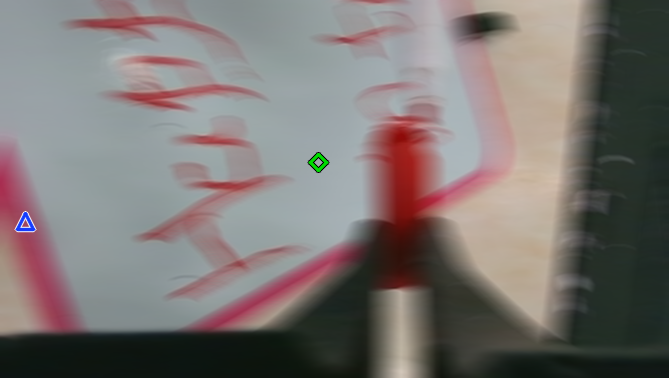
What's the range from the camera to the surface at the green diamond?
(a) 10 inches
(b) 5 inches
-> a
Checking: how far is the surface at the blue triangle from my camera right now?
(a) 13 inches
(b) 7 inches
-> b
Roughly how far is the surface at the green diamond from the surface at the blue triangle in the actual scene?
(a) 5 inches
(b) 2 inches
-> a
